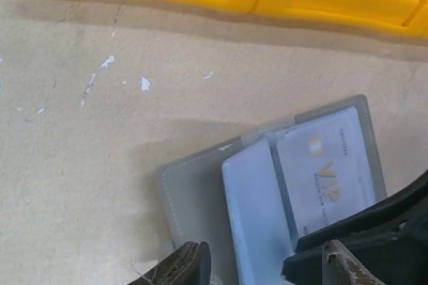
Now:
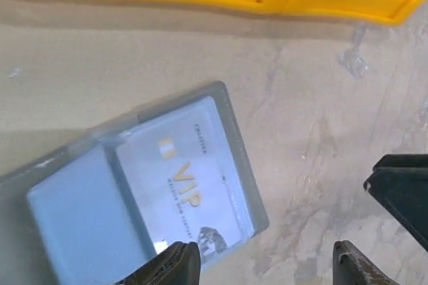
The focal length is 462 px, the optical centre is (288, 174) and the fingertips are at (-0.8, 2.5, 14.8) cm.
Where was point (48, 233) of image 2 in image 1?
[231, 200]
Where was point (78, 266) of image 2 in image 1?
[248, 230]
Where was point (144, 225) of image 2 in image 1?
[291, 210]
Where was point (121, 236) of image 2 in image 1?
[276, 216]
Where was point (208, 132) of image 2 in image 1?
[349, 138]
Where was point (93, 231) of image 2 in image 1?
[258, 205]
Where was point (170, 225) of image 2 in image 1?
[312, 214]
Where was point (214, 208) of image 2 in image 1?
[349, 205]
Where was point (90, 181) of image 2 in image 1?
[257, 167]
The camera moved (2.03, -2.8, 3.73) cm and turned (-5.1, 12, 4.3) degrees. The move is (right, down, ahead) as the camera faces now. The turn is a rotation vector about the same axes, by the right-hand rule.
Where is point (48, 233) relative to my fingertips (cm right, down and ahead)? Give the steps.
In image 1: (231, 200)
Lens distortion: small
With the camera's turn undone = (231, 200) rotated by (5.1, -12, -4.3) degrees = (130, 167)
Shift in x = 130 − 48 = 82 px
Pixels from centre = 130 − 288 = -158 px
Depth = (focal length × move right − pixels from centre × move ahead) ÷ shift = (462 × 2.03 − (-158) × 3.73) ÷ 82 = (937.86 − (-589.34)) ÷ 82 = 1527.2 ÷ 82 = 18.6 cm
Right of the camera = (x − centre x) × depth ÷ focal length = (48 − 288) × 18.6 ÷ 462 = -9.7 cm
Down from the camera = (y − centre y) × depth ÷ focal length = (233 − 174) × 18.6 ÷ 462 = 2.4 cm
From the fingertips = (right, down, depth) − fingertips = (-9.7, 2.4, 18.6) − (-0.8, 2.5, 14.8) = (-8.9, -0.1, 3.8) cm
Would closing now pinch that exact spot? no
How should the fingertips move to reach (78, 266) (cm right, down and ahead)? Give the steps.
In image 1: (248, 230)
Lens distortion: small
With the camera's turn undone = (248, 230) rotated by (5.1, -12, -4.3) degrees = (151, 197)
Shift in x = 151 − 78 = 73 px
Pixels from centre = 151 − 288 = -137 px
Depth = (focal length × move right − pixels from centre × move ahead) ÷ shift = (462 × 2.03 − (-137) × 3.73) ÷ 73 = (937.86 − (-511.01)) ÷ 73 = 1448.87 ÷ 73 = 19.8 cm
Right of the camera = (x − centre x) × depth ÷ focal length = (78 − 288) × 19.8 ÷ 462 = -9.0 cm
Down from the camera = (y − centre y) × depth ÷ focal length = (266 − 174) × 19.8 ÷ 462 = 3.9 cm
From the fingertips = (right, down, depth) − fingertips = (-9.0, 3.9, 19.8) − (-0.8, 2.5, 14.8) = (-8.2, 1.4, 5.0) cm
Would closing now pinch that exact spot? no
